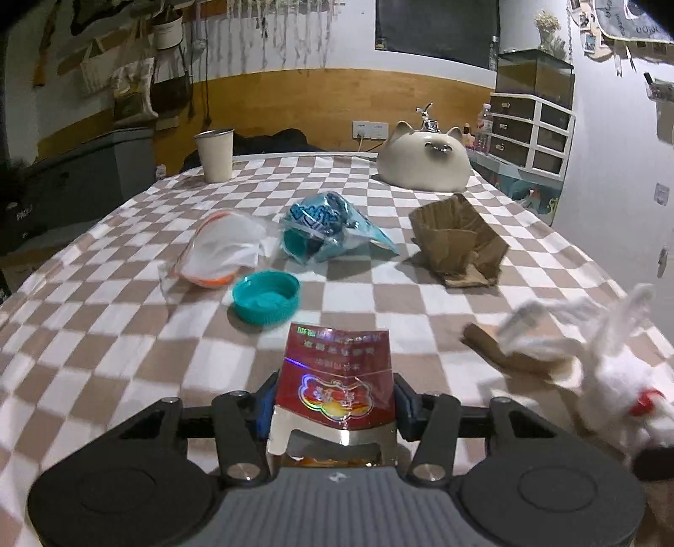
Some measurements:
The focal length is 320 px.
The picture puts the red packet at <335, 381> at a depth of 13 centimeters.
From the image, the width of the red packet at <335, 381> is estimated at 5 centimeters.
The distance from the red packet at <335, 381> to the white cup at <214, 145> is 57 centimeters.
